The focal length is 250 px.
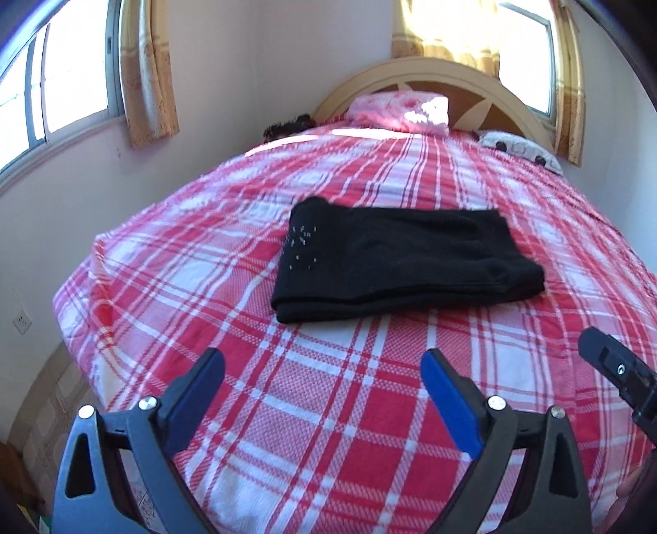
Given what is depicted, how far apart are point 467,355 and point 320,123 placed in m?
1.866

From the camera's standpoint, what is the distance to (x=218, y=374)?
0.100 metres

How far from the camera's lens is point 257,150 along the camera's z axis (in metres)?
0.790

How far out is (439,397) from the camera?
87 mm

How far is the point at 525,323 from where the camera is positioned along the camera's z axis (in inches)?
7.47

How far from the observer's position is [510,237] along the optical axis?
250 millimetres

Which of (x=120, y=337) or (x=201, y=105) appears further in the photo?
(x=201, y=105)

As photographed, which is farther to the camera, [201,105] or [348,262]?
[201,105]

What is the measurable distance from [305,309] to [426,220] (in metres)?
0.188

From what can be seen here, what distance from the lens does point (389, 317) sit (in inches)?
8.02

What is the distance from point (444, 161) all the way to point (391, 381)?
0.729 meters

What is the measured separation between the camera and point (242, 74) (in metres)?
1.338

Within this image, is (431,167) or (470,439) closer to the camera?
(470,439)

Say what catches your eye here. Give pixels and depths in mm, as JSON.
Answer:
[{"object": "black pants", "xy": [393, 263], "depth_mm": 223}]

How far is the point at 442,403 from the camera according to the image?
8.4 cm

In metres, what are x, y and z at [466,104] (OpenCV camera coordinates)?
(0.967, -1.174, 1.160)

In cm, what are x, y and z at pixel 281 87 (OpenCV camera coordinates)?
(-31.1, -150.3, 152.0)

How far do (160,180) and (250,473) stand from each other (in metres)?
1.468
